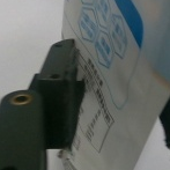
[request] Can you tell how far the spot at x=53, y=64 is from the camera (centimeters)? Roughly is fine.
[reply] 9 cm
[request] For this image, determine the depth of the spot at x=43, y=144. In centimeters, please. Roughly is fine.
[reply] 6 cm
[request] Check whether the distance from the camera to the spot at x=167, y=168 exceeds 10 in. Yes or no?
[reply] no
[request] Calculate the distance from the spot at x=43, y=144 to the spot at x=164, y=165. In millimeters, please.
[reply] 162 mm
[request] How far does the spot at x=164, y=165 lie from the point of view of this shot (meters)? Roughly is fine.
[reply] 0.20 m
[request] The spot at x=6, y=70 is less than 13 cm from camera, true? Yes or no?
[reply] no
